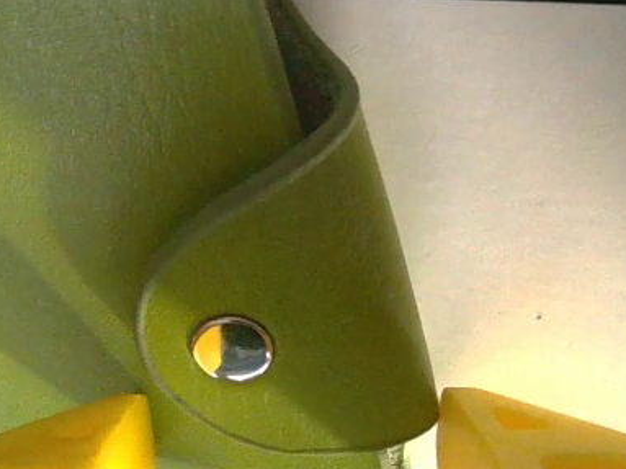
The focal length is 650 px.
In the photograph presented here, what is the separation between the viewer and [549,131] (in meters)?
0.08

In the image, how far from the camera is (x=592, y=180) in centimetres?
7.9

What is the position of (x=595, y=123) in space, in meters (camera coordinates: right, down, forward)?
(0.033, -0.013, 0.076)

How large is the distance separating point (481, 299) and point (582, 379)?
1.9 cm

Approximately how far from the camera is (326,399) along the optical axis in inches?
3.18

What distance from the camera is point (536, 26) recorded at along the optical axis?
72mm

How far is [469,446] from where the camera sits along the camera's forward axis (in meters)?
0.08

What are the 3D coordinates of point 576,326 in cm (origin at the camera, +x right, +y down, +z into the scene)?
(3.5, 1.2, 9.0)

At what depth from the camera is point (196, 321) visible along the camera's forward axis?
75 millimetres

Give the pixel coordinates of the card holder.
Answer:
(35, 116)

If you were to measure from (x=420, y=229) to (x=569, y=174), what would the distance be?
0.065ft

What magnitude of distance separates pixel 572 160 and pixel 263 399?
4.7 cm

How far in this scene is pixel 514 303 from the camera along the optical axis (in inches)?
3.56

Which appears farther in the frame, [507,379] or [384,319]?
[507,379]

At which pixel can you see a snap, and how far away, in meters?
(231, 347), 0.076 meters

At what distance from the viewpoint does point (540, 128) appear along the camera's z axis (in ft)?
0.26

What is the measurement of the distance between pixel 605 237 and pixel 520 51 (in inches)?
1.04

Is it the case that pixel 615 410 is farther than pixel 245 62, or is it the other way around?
pixel 615 410
